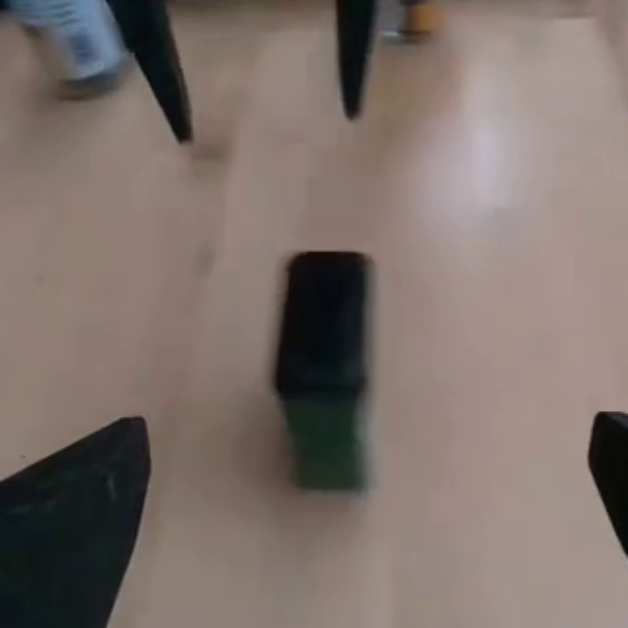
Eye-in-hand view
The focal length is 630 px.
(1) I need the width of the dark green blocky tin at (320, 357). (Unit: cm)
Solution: approx. 2.8 cm
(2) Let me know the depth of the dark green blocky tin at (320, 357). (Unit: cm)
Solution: approx. 19.9 cm
